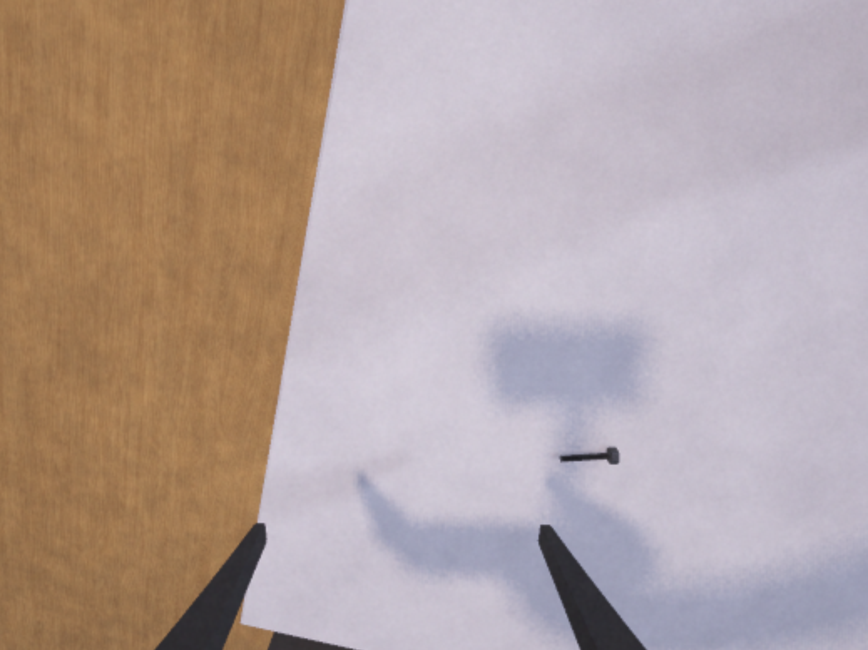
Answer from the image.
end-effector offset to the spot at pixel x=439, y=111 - Right: 1.6 cm, up: 15.9 cm, forward: 8.9 cm
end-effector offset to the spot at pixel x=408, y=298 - Right: 0.3 cm, up: 7.5 cm, forward: 8.8 cm
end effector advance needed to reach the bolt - 7.6 cm
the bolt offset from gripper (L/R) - Right: 11.5 cm
